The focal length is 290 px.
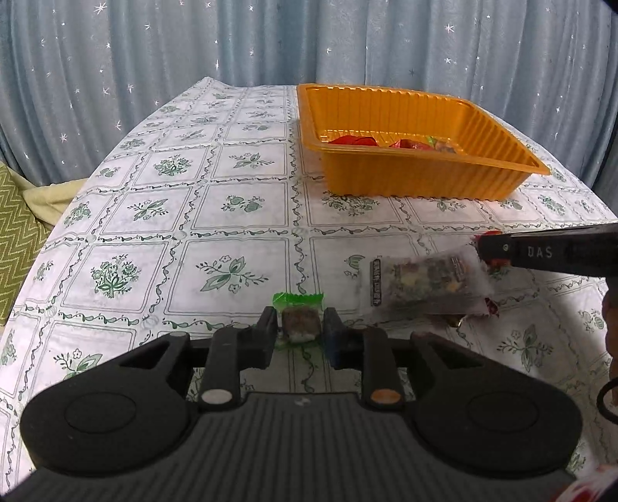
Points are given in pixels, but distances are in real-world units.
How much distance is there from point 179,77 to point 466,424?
864mm

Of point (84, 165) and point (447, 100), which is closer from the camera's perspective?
point (447, 100)

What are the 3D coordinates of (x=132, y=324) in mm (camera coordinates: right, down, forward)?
(-113, 54, 165)

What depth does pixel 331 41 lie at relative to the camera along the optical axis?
599 millimetres

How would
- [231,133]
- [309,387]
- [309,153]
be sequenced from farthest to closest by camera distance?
[231,133] → [309,153] → [309,387]

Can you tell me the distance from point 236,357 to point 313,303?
0.266 ft

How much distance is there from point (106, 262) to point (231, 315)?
0.423 ft

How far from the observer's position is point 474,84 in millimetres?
710

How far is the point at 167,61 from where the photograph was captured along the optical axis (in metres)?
0.609

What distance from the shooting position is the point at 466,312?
15.3cm

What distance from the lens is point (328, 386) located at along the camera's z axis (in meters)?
0.142

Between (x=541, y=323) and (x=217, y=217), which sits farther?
(x=217, y=217)

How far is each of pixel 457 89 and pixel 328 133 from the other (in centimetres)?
60.6

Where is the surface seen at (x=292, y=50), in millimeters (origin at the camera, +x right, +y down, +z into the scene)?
(-24, -530, 660)

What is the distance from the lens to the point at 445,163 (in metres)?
0.229

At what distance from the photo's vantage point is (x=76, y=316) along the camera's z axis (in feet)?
0.536

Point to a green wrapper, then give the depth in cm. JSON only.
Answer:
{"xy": [299, 315], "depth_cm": 14.9}

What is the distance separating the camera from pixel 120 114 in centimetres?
66.4
